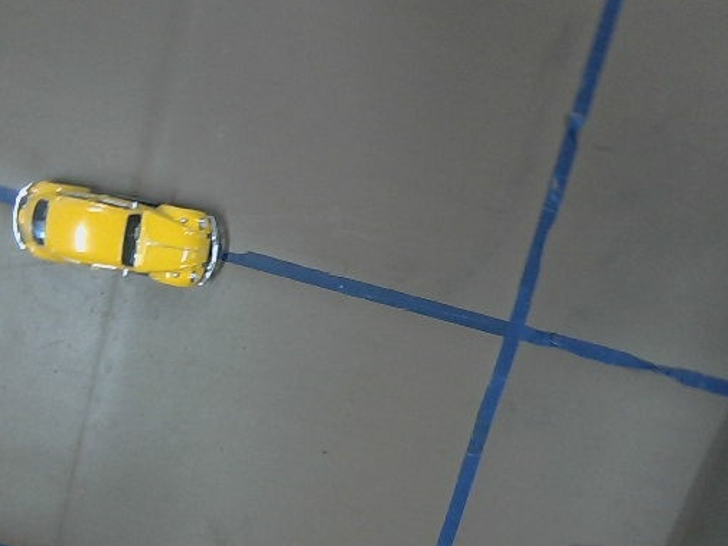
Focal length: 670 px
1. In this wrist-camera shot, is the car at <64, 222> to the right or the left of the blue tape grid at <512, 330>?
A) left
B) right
A
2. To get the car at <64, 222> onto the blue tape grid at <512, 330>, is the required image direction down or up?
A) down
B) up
A
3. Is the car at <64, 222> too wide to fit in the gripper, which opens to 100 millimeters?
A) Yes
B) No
B
